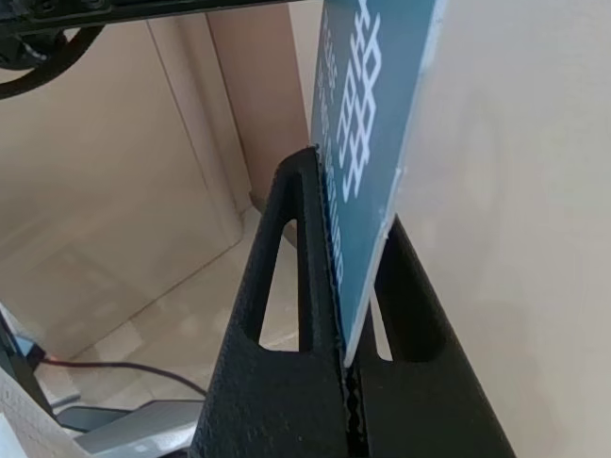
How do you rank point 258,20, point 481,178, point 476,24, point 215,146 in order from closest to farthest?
point 476,24, point 481,178, point 258,20, point 215,146

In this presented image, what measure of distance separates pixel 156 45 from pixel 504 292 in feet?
1.849

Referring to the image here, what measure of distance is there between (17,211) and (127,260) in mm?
234

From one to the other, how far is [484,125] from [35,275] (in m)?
0.722

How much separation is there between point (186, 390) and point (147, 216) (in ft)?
0.993

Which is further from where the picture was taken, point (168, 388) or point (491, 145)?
point (168, 388)

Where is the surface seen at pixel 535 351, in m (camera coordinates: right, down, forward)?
(0.224, 0.120, 0.619)

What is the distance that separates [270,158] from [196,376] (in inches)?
15.45

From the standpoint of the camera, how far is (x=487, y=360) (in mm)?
718

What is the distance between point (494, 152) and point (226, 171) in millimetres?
674

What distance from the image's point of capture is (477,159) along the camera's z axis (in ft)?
1.620

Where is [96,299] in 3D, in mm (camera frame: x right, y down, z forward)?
(-358, 119, 1021)

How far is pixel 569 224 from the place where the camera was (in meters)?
0.461

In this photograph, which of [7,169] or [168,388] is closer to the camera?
[7,169]

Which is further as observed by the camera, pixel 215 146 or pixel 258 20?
pixel 215 146

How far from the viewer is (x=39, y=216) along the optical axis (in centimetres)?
85.5

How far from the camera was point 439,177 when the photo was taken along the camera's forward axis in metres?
0.554

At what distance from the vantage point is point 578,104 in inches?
15.02

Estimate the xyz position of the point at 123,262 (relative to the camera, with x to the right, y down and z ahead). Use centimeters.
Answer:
(-31.1, 5.6, 101.7)

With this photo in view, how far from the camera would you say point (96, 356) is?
1.084 m

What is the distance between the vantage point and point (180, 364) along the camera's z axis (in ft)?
3.464

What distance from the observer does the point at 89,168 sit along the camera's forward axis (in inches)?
34.20

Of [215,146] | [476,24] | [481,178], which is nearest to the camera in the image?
[476,24]
